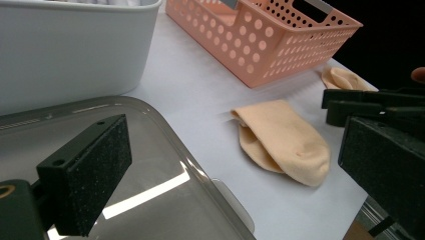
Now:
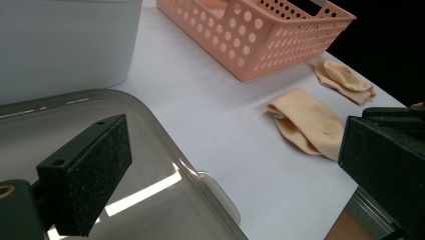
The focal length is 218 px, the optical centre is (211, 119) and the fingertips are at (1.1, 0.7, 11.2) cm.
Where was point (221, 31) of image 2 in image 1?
[230, 38]
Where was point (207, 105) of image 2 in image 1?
[217, 111]
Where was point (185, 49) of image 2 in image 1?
[195, 55]
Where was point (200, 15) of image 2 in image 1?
[210, 22]
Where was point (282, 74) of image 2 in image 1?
[289, 81]
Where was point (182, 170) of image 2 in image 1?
[191, 171]
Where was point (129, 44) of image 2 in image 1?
[144, 52]
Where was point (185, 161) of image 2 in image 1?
[194, 162]
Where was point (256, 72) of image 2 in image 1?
[264, 79]
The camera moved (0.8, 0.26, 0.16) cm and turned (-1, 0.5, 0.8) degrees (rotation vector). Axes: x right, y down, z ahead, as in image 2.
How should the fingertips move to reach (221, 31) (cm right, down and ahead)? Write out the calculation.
Same point in image 1: (230, 38)
Lens distortion: small
With the camera's turn undone = (230, 38) rotated by (1, -0.5, -0.8) degrees = (227, 33)
Shift in x = 227 - 221 = 6 px, too small to triangulate
Estimated depth: about 25.7 cm
Right of the camera = (x - centre x) * depth / focal length = (221 - 211) * 25.7 / 218 = 1.2 cm
Down from the camera = (y - centre y) * depth / focal length = (31 - 119) * 25.7 / 218 = -10.4 cm
Offset = (right, down, depth) - fingertips = (1.2, -10.4, 25.7) - (1.1, 0.7, 11.2) = (0.1, -11.1, 14.5) cm
Between the fingers? no
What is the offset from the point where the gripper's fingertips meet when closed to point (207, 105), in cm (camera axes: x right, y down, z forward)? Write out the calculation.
Same point in image 1: (217, 111)
Lens distortion: small
With the camera's turn undone = (217, 111) rotated by (1, -0.5, -0.8) degrees = (215, 107)
Shift in x = 215 - 207 = 8 px, too small to triangulate
Estimated depth: about 21.5 cm
Right of the camera = (x - centre x) * depth / focal length = (207 - 211) * 21.5 / 218 = -0.4 cm
Down from the camera = (y - centre y) * depth / focal length = (105 - 119) * 21.5 / 218 = -1.4 cm
Offset = (right, down, depth) - fingertips = (-0.4, -1.4, 21.5) - (1.1, 0.7, 11.2) = (-1.5, -2.1, 10.3) cm
Between the fingers? no
